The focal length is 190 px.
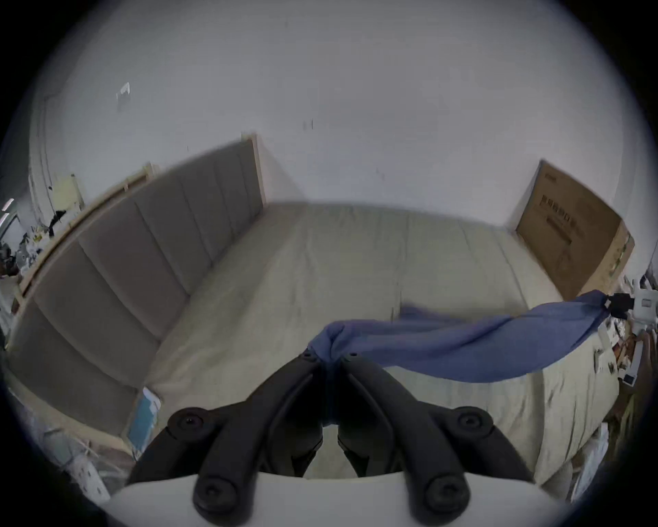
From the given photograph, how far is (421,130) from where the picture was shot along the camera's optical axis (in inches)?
25.23

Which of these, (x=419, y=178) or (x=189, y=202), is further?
(x=419, y=178)

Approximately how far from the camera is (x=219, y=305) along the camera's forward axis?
0.46 m

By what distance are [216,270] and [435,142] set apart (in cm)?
99.6

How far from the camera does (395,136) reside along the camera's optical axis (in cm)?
68.2

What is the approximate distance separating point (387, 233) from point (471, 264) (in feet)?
1.11

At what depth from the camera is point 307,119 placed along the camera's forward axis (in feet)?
2.22

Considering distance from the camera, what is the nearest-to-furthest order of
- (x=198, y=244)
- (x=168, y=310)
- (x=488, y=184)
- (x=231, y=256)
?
1. (x=168, y=310)
2. (x=198, y=244)
3. (x=231, y=256)
4. (x=488, y=184)

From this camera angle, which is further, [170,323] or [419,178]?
[419,178]

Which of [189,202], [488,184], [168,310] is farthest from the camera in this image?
[488,184]

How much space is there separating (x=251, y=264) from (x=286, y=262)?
0.11m

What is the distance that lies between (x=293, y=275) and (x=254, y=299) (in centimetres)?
12.8

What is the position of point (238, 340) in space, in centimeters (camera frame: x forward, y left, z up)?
(38.8, 20.6, -17.0)

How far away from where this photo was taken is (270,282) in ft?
1.71

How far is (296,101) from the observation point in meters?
0.62

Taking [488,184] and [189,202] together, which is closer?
[189,202]

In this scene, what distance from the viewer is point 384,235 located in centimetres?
69.9

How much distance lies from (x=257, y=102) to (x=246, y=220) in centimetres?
54.9

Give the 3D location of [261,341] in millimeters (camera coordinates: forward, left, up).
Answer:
(388, 149, -169)

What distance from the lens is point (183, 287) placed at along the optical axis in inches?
17.99

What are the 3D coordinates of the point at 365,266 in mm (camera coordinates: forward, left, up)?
(570, -106, -7)

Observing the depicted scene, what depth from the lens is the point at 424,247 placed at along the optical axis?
643 mm

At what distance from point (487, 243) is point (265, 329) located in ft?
3.07
